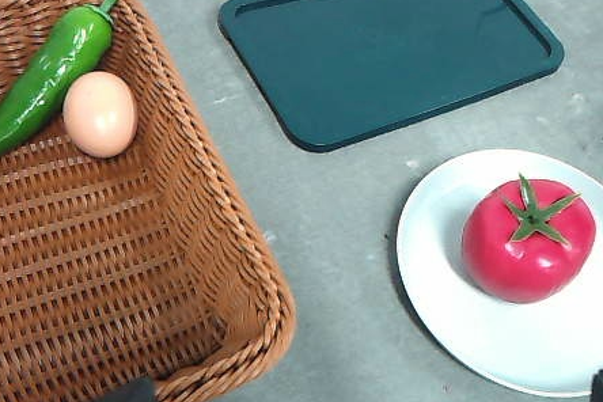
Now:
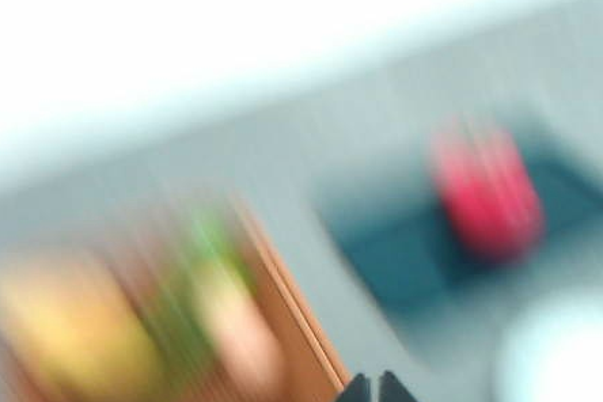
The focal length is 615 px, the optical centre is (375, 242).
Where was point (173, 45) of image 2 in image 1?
out of view
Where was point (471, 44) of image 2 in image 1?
out of view
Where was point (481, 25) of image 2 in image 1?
out of view
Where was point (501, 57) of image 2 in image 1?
out of view
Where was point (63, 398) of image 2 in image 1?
out of view
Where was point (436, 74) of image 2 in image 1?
out of view
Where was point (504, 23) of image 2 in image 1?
out of view
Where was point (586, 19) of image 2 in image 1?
out of view
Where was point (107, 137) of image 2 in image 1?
out of view
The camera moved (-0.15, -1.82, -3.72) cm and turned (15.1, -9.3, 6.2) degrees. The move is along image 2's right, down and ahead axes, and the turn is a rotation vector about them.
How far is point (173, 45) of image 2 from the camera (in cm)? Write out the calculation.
Same point in image 1: out of view, so can't triangulate
Estimated depth ≈ 70.8 cm
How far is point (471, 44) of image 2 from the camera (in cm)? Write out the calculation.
Same point in image 1: out of view, so can't triangulate
Estimated depth ≈ 81.6 cm
